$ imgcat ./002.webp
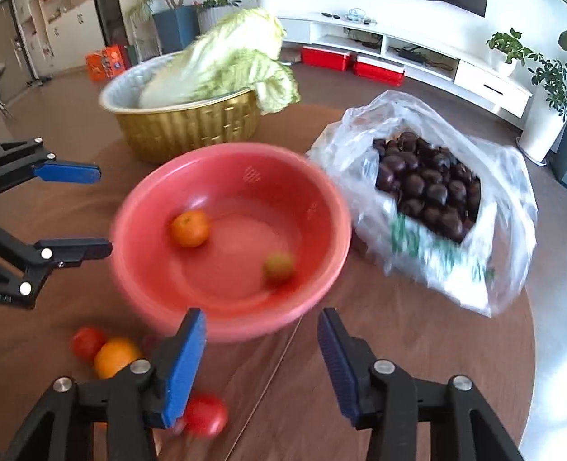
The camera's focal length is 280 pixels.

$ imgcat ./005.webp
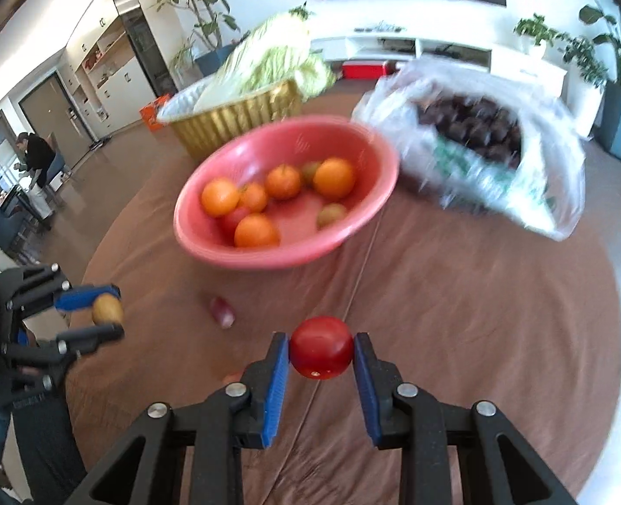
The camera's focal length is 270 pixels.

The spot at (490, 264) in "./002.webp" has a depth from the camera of 23 centimeters.
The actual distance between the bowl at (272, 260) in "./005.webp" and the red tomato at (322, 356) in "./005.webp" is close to 7 centimeters.
